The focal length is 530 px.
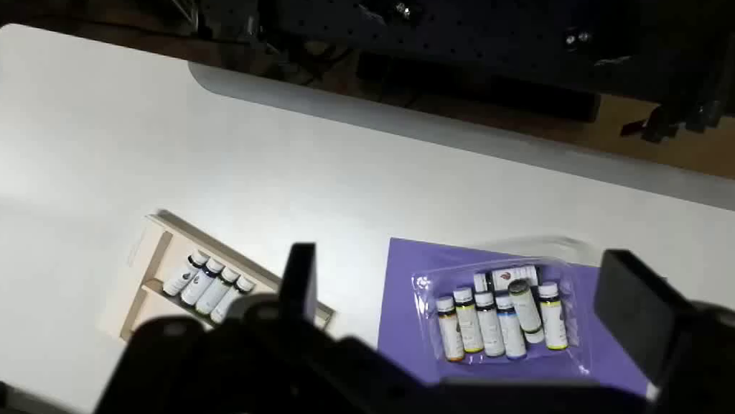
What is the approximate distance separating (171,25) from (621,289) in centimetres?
171.0

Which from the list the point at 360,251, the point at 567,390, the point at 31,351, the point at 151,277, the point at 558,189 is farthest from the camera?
the point at 31,351

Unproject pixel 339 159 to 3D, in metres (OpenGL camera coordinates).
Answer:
(-0.037, 0.061, -0.675)

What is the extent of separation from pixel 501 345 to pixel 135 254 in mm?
498

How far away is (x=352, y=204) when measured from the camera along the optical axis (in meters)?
0.677

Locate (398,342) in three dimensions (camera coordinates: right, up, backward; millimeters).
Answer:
(39, -175, -681)

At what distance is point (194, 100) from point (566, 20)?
0.474 metres

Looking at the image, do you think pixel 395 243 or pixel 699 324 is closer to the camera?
pixel 699 324

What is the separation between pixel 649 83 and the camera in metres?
0.592

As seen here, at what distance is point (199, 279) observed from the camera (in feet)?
2.297

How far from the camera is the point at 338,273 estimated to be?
2.258 ft

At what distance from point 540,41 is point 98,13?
154.3 centimetres

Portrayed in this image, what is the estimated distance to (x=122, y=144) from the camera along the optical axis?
0.725m

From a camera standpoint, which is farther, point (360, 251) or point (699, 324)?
point (360, 251)

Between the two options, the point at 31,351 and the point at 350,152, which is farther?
the point at 31,351

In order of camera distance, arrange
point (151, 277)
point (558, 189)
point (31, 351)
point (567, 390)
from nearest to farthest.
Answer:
1. point (567, 390)
2. point (558, 189)
3. point (151, 277)
4. point (31, 351)

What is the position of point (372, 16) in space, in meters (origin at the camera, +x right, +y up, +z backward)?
(0.006, 0.233, -0.644)

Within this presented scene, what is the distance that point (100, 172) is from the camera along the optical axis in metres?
0.735

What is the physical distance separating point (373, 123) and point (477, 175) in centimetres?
14.5

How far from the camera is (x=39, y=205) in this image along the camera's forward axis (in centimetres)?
75.6

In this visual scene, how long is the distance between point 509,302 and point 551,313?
0.161ft

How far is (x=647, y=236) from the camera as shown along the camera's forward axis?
620 mm

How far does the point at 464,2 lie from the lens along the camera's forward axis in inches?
24.52
